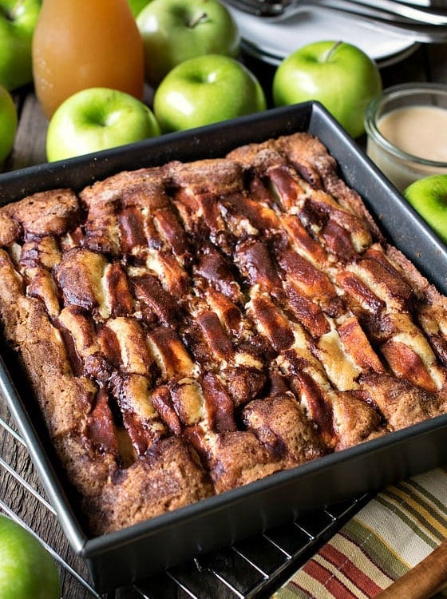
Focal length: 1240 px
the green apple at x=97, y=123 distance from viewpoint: 0.86 m
